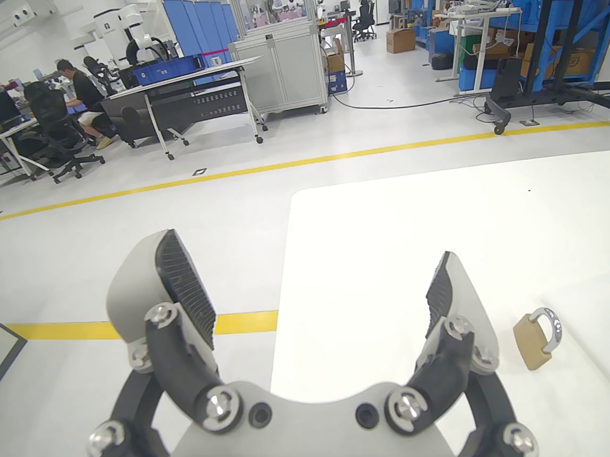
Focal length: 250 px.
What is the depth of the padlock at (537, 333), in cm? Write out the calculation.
Physical size ≈ 4.2 cm
Endpoints: (528, 314), (550, 358)
Size in pixels = √((550 − 528)² + (358 − 314)²) = 49 px
Depth = focal length × physical size ÷ size in pixels = 250 × 4.2 ÷ 49 = 21.4 cm
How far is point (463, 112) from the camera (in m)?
2.337
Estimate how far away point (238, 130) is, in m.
2.983
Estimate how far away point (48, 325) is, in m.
1.332
